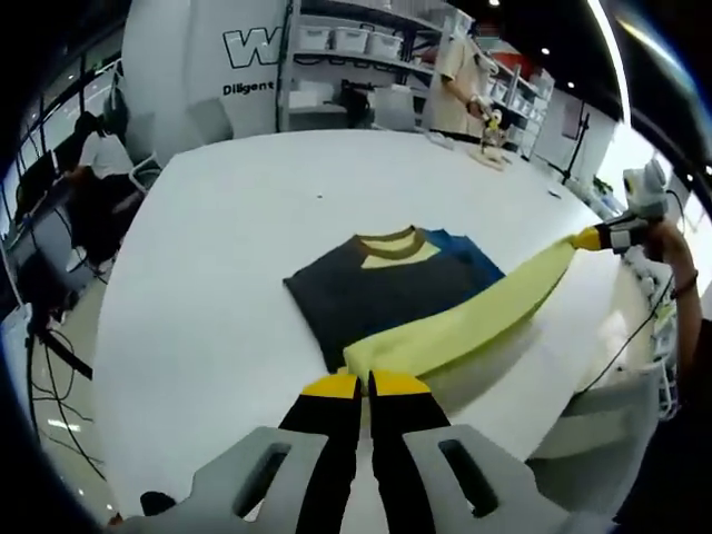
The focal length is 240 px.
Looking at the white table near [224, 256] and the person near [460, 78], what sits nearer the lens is the white table.
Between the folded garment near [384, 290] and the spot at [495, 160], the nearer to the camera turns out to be the folded garment near [384, 290].
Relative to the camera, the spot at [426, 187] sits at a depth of 23.7 inches.
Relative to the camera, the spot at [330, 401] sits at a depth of 3.2 inches.
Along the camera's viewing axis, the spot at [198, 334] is 9.4 inches out.
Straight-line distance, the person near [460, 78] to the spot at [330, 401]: 59.7 inches.
